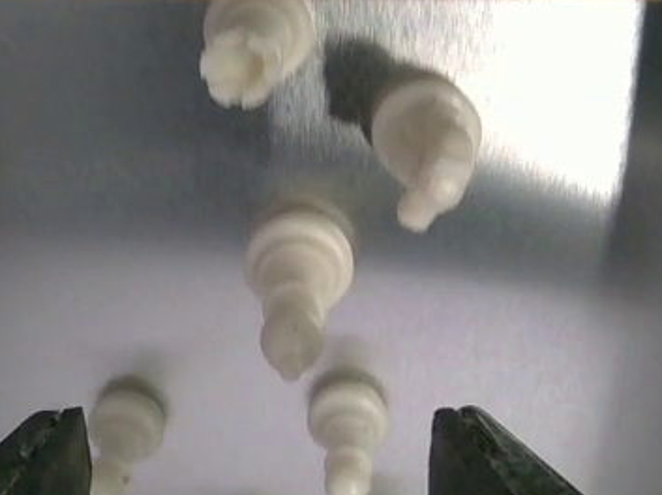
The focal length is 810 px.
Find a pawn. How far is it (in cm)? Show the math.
Pixel: (130, 415)
Opposite edges: (126, 385), (126, 490)
Apparent size = 490 − 385 = 105 px
Real size ≈ 2.1 cm
Depth = focal length × real size ÷ apparent size = 810 × 2.1 ÷ 105 = 16.2 cm
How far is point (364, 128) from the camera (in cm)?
14.3
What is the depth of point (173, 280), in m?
0.159
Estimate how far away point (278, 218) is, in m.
0.148
